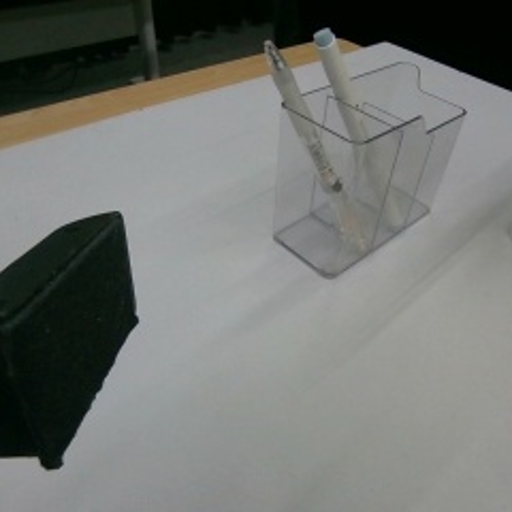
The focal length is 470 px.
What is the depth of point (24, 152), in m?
0.39
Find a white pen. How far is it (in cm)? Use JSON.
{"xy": [282, 75], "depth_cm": 25.7}
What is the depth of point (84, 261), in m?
0.08
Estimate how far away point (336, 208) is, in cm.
27.6
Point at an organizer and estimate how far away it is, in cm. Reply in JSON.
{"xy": [336, 225], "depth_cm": 28.3}
